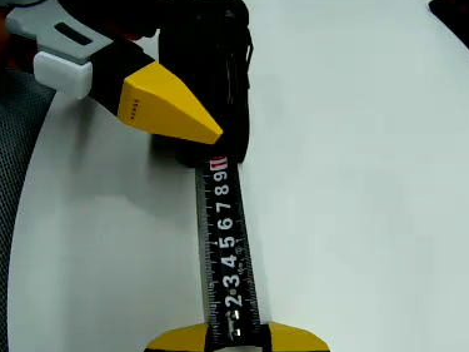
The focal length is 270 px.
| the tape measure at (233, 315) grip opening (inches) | 0.9 |
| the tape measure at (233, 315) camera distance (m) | 0.107 |
